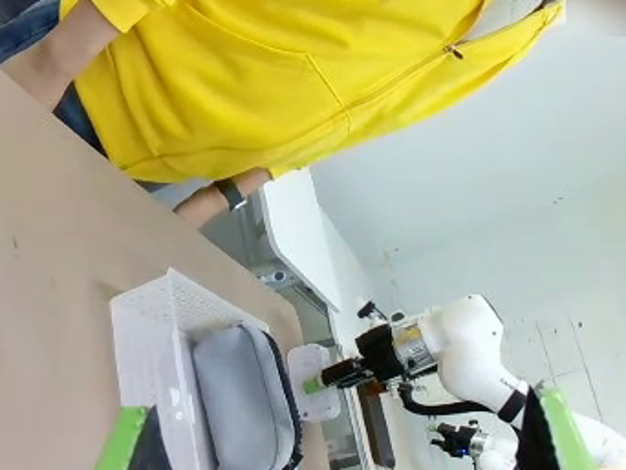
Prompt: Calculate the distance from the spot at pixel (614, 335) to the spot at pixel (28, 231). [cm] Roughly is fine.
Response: 318

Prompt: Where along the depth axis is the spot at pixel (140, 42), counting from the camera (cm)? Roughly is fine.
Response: 77

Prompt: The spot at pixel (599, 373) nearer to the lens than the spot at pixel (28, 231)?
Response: no

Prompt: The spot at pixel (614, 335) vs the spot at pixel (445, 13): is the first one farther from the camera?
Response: yes

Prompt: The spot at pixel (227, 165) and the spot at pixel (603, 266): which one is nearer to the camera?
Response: spot at pixel (227, 165)

